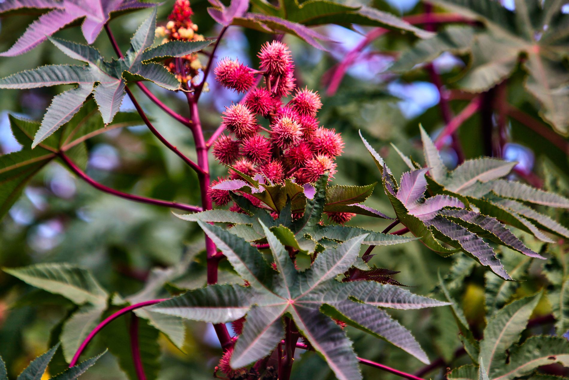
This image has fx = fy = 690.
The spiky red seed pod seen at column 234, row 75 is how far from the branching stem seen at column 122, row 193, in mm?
128 mm
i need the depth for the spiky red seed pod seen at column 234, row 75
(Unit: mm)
445 mm
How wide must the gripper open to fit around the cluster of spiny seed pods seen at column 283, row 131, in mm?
74 mm
